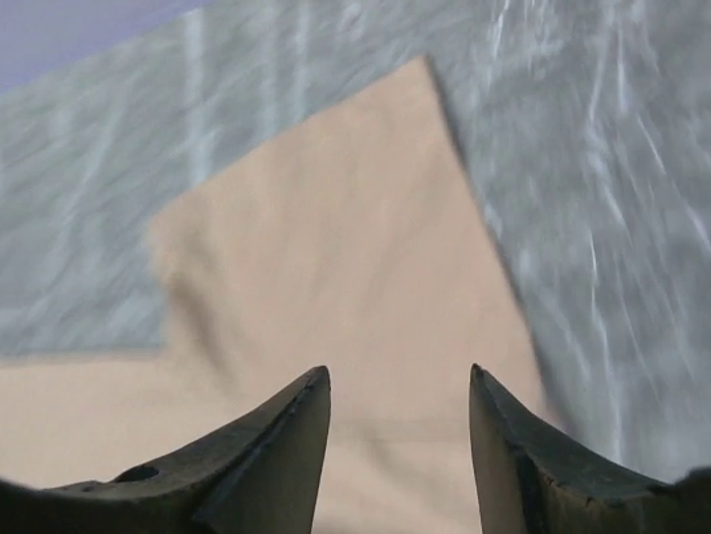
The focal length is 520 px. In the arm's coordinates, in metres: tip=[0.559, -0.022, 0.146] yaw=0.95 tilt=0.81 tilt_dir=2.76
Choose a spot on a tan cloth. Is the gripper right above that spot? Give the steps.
Tan cloth: at (335, 251)
Where the gripper would land: (464, 329)
Gap right in the image ≈ -0.068 m
Gap up in the image ≈ 0.040 m
Image right, in the arm's axes = (cos(yaw), sin(yaw)) = (cos(0.95), sin(0.95)) = (0.582, 0.813)
Image up, in the arm's axes = (-sin(yaw), cos(yaw)) = (-0.813, 0.582)
Move = gap right · image right + gap up · image up = -0.068 · (0.582, 0.813) + 0.040 · (-0.813, 0.582) = (-0.072, -0.032) m
New position = tip + move = (0.559, -0.022) + (-0.072, -0.032) = (0.487, -0.054) m
Length of the move = √((-0.072)² + (-0.032)²) = 0.079 m
Lined up (within 0.02 m)? 0.079 ≥ 0.02, so no
